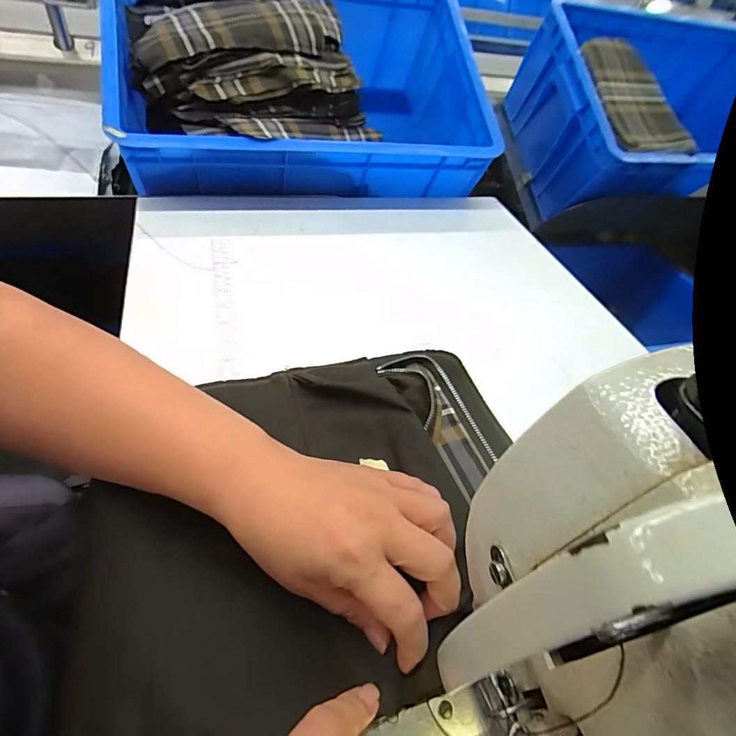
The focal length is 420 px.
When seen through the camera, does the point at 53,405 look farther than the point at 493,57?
No

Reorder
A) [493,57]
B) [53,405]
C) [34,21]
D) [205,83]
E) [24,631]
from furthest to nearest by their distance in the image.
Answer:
[493,57] > [34,21] > [205,83] > [24,631] > [53,405]

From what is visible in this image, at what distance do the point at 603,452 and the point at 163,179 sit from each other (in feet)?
1.970

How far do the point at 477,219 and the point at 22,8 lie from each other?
0.822 metres

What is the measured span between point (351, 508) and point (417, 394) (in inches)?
5.82

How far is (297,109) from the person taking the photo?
57.5 cm

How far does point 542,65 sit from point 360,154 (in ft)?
1.787

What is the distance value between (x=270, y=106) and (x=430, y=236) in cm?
27.6

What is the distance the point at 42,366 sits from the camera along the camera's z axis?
254 mm

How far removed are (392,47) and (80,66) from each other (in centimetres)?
55.6

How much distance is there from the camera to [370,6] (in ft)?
2.354

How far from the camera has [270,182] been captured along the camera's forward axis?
0.578 m

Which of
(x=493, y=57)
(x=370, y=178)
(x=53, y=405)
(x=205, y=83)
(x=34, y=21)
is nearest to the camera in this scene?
(x=53, y=405)

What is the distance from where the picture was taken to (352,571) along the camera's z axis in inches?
8.36

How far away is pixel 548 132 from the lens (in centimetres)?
84.1

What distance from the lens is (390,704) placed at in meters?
0.221

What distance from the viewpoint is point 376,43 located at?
30.59 inches

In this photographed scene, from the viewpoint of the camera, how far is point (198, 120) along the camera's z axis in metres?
0.531

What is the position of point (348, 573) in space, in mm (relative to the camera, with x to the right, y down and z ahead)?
(-10, 105, 212)

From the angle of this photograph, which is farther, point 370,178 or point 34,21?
point 34,21

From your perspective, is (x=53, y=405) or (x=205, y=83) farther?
(x=205, y=83)

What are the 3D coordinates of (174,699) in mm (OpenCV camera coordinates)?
(-95, 163, 205)

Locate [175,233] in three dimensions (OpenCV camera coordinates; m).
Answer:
(-0.232, -0.163, 0.505)
